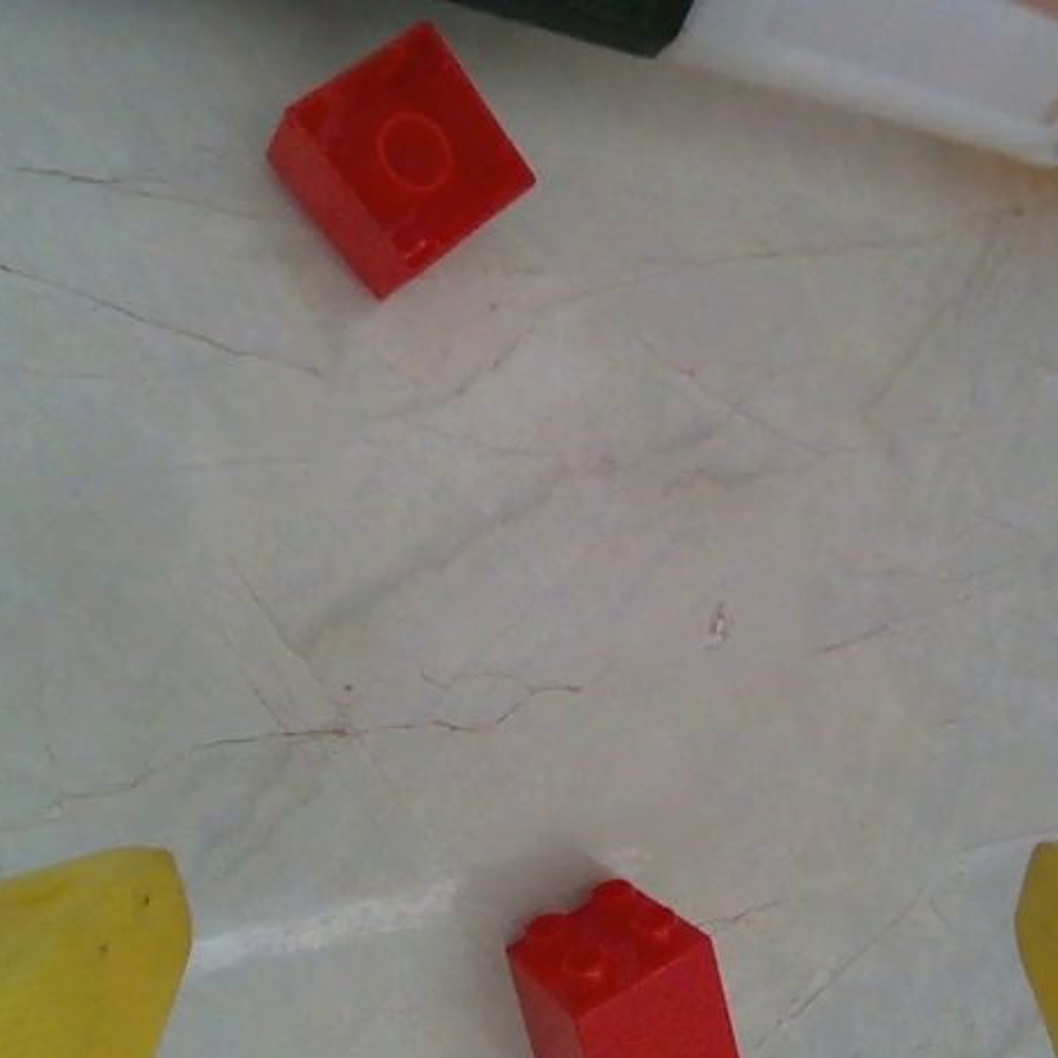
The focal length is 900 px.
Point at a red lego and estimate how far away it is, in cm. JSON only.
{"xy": [619, 997], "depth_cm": 16.5}
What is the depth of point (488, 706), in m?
0.185
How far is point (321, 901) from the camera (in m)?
0.168
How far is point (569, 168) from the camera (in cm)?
19.0
